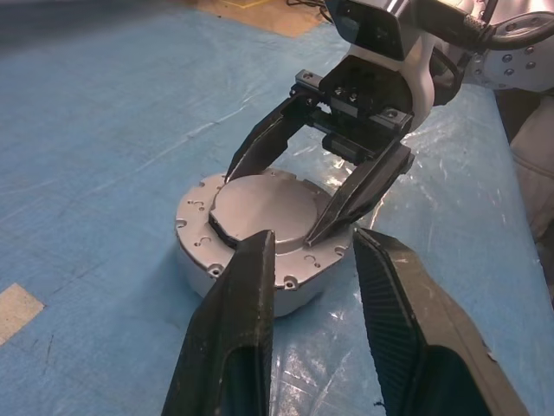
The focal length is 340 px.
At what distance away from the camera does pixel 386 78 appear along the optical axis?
0.19 meters

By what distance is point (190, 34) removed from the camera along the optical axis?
55.3 centimetres

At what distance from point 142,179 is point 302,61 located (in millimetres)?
377

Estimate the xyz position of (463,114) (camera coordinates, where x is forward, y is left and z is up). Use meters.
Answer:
(0.475, -0.263, 0.137)

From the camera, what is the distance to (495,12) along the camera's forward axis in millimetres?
207

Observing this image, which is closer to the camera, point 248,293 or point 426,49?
point 248,293

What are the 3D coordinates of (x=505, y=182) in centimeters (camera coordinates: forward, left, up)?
(35.4, -24.1, 3.1)

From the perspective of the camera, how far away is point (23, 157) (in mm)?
262

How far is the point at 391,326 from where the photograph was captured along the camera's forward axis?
7.0 centimetres

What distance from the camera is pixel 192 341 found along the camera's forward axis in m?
0.06

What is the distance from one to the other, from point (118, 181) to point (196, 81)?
21.2 cm

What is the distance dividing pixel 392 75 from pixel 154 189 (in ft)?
0.59

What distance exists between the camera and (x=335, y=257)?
171 mm

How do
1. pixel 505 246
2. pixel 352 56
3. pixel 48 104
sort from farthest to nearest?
1. pixel 48 104
2. pixel 505 246
3. pixel 352 56

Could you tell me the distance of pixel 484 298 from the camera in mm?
235

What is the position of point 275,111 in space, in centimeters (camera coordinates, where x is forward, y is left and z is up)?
(21.2, 0.0, 6.2)

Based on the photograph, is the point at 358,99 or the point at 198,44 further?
the point at 198,44

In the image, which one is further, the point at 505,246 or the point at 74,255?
the point at 505,246

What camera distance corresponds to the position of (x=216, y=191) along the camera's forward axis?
19.9cm

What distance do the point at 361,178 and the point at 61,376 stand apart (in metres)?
0.17

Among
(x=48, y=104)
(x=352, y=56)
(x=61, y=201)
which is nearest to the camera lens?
(x=352, y=56)

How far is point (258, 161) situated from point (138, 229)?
0.09 m

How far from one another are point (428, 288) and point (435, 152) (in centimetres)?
35.2
